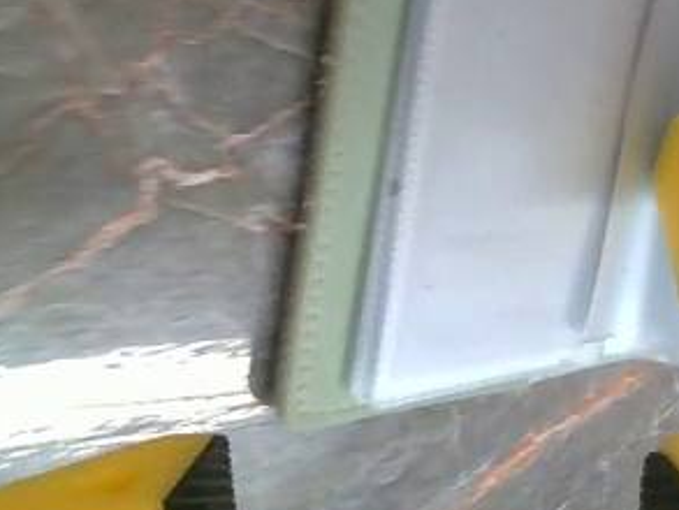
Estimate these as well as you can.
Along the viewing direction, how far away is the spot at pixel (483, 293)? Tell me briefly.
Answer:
That's 0.17 m.
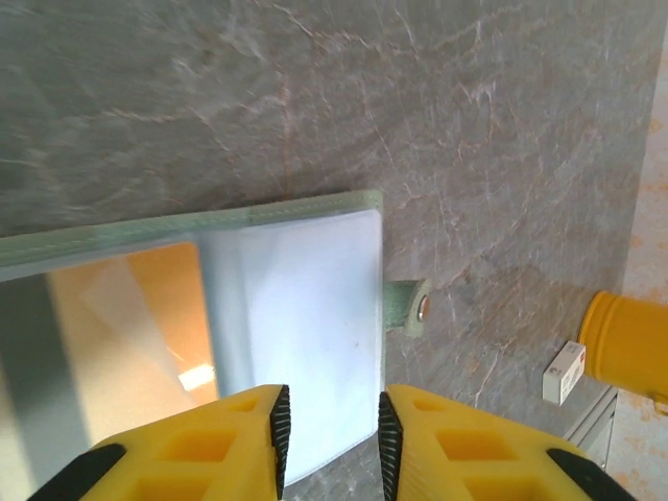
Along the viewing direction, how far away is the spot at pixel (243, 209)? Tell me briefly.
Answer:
That's 0.13 m.
